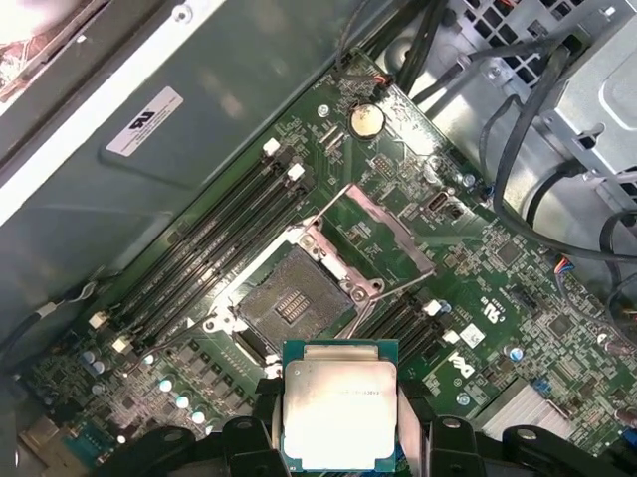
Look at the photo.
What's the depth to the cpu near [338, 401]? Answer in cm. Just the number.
14.4
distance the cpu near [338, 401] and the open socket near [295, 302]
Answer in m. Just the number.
0.110
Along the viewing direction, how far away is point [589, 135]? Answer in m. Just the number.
0.168
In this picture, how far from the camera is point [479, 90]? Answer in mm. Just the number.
262
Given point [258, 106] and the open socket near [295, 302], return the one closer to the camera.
point [258, 106]
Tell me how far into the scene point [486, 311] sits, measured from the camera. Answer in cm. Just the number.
25.4
